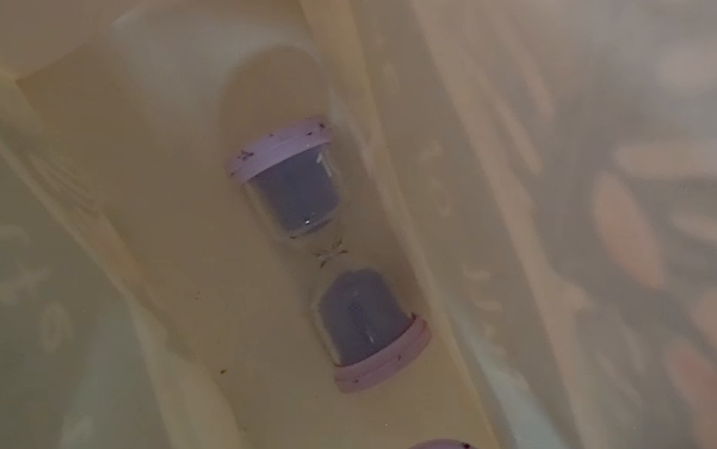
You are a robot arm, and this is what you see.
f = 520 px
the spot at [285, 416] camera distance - 239 millimeters
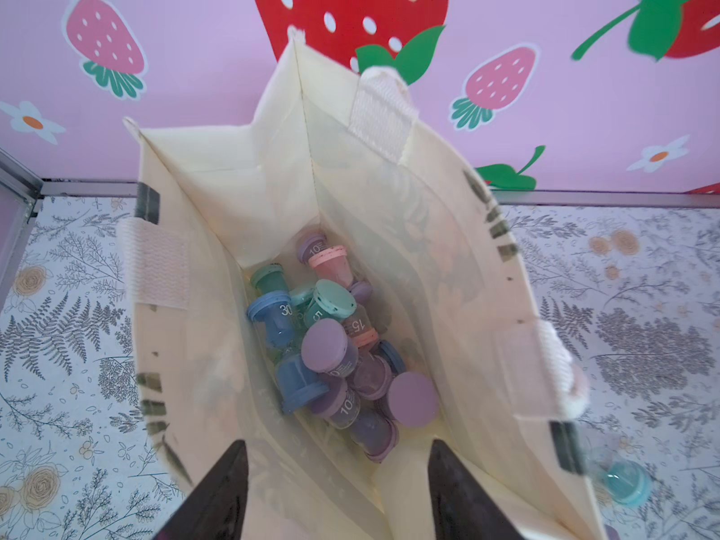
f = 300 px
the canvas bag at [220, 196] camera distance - 201 millimeters
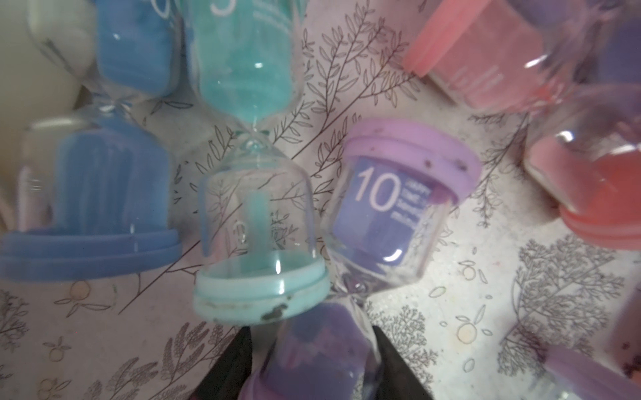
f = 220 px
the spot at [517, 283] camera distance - 100 millimeters
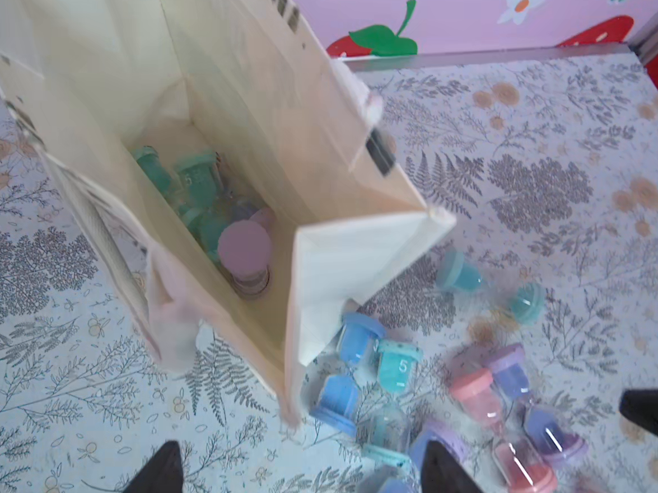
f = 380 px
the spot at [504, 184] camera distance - 483 millimeters
